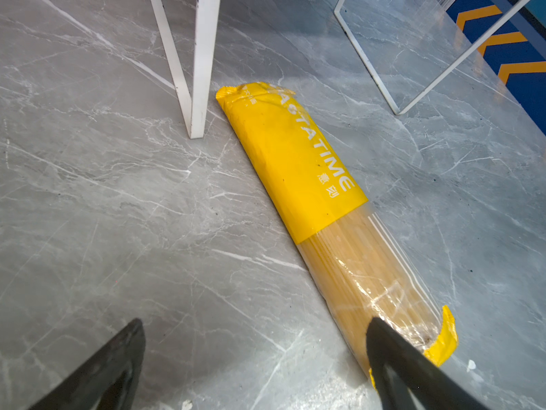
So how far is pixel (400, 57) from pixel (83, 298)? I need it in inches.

About 20.5 inches

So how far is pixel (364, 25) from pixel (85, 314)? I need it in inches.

About 20.7 inches

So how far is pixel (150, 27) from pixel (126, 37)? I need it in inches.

About 1.2 inches

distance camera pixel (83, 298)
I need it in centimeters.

About 13.9 centimeters

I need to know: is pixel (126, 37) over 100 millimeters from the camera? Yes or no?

Yes

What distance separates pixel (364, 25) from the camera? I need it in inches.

About 16.0 inches

